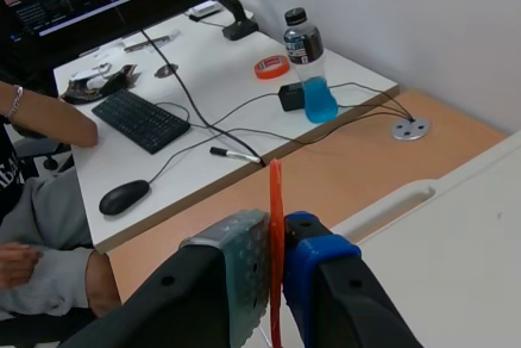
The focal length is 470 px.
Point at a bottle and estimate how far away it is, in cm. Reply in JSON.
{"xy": [305, 45], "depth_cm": 85.7}
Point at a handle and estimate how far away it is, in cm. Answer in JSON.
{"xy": [402, 200], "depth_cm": 44.0}
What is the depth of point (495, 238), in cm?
37.0
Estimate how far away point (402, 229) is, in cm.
40.1
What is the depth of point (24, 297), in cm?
91.2
